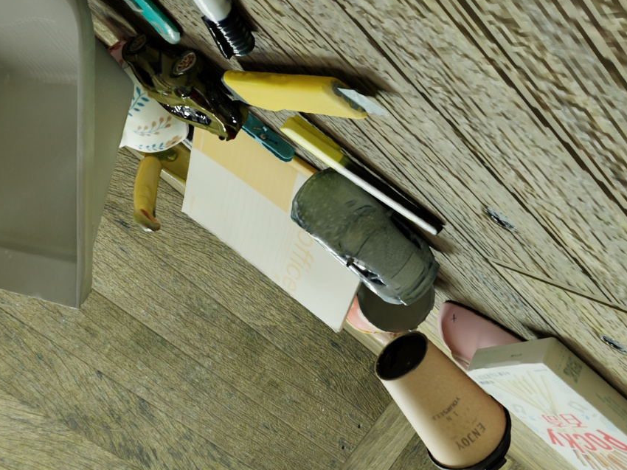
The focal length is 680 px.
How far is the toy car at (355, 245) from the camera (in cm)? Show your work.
Edge pixels: (306, 179), (429, 290)
Actual size: about 12.2 cm
Size in the image = sqrt((429 - 306)^2 + (290 - 179)^2) = 166 px
Distance from the camera = focal length * actual size / size in the image = 680 * 12.2 / 166 = 50.0 cm
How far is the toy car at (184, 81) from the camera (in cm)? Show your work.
Edge pixels: (127, 39), (236, 136)
Actual size: about 11.8 cm
Size in the image = sqrt((236 - 127)^2 + (136 - 39)^2) = 146 px
Distance from the camera = focal length * actual size / size in the image = 680 * 11.8 / 146 = 55.0 cm
